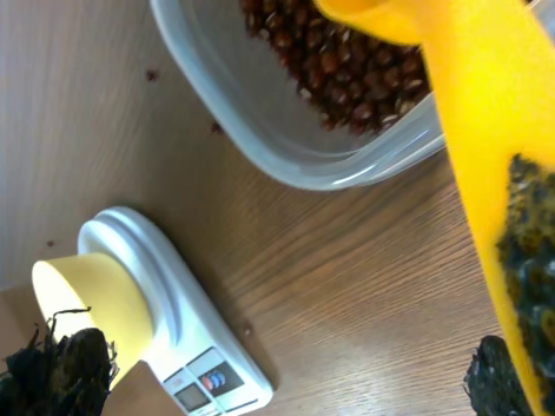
Measured sideways from the fingers, the position of the tub @ (276, 146) is 6 mm to the left.
Counting only the direction the gripper points, the tub @ (276, 146) is ahead of the jaw tips by 52 mm.
In image space, the end effector points at the tub @ (276, 146) after moving up.
